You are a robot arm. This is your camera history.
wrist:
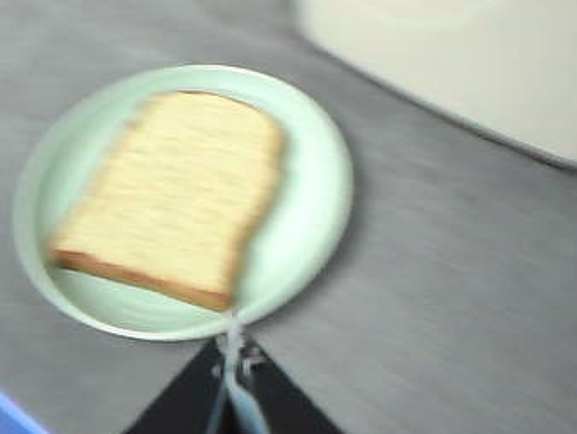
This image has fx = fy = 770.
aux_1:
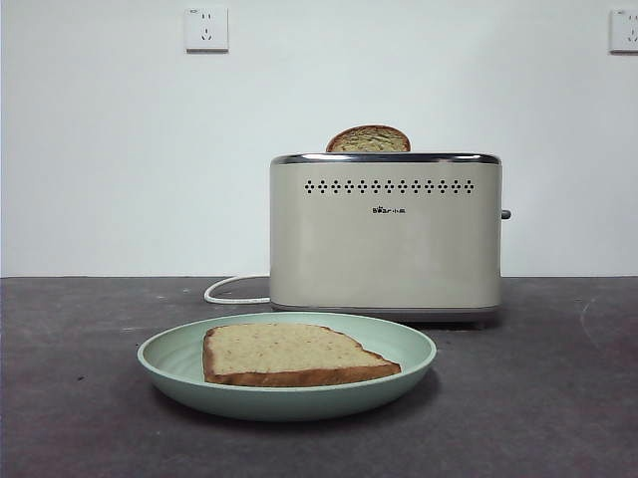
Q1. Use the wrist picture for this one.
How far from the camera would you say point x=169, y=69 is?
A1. ~0.516 m.

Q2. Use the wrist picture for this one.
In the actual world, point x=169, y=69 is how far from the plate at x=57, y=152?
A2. ~0.095 m.

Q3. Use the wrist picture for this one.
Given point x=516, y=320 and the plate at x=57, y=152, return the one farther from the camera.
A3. The plate at x=57, y=152.

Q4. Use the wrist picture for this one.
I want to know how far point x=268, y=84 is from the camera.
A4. ~0.497 m.

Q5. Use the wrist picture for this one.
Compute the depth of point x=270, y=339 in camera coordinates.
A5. ~0.430 m.

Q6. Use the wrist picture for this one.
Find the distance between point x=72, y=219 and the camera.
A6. ~0.459 m.

